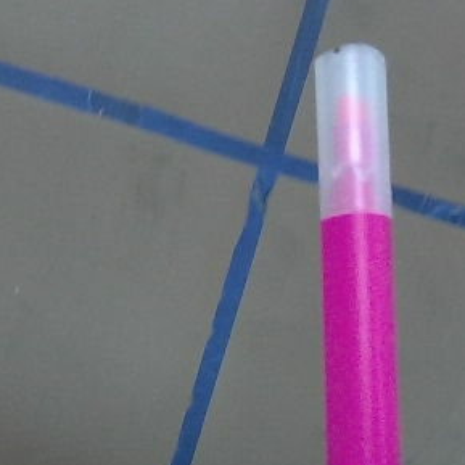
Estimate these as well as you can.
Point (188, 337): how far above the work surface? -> 0.0 inches
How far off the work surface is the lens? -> 13.9 inches
